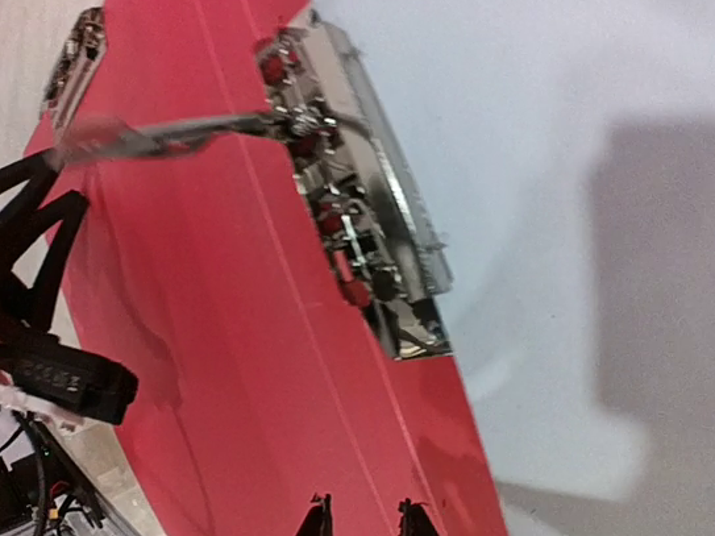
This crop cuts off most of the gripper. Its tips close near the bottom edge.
Which direction, left or right, aligns the end effector with the red plastic book-style folder?

left

What depth would a depth sensor at the camera report for the red plastic book-style folder, in m?

0.158 m

